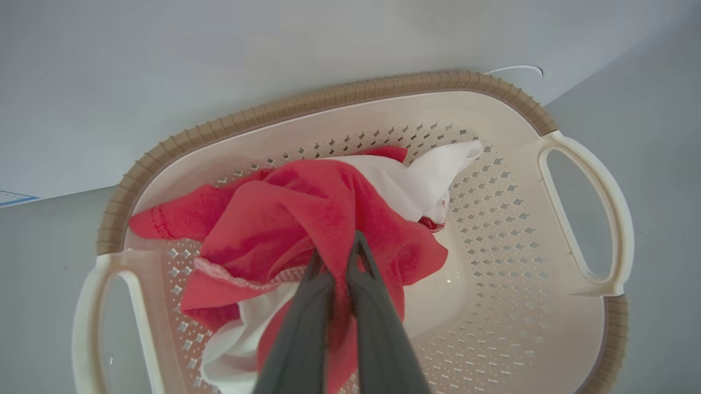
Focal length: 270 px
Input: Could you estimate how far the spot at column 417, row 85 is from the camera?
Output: The camera is 7.0 in from the spot at column 417, row 85.
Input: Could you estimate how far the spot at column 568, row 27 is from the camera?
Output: The camera is 6.2 in from the spot at column 568, row 27.
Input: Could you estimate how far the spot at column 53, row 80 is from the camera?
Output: The camera is 4.2 in from the spot at column 53, row 80.
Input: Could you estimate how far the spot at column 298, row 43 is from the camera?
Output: The camera is 4.9 in from the spot at column 298, row 43.
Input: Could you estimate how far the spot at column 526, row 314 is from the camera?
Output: The camera is 8.1 in from the spot at column 526, row 314.
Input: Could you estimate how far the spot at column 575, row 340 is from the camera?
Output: The camera is 6.6 in from the spot at column 575, row 340.
